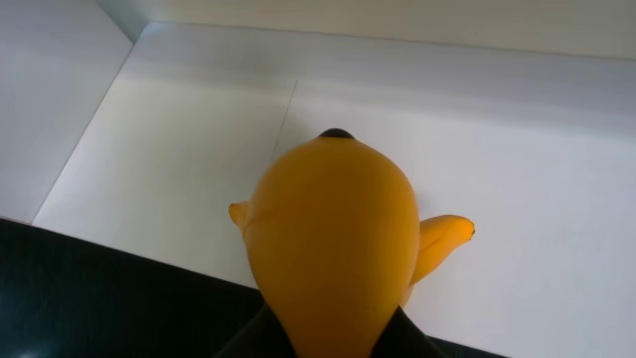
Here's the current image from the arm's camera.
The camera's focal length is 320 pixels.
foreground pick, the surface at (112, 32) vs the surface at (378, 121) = surface at (378, 121)
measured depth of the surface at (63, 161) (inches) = 10
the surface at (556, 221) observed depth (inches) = 7
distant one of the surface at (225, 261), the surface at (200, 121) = surface at (200, 121)
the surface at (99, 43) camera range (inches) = 10
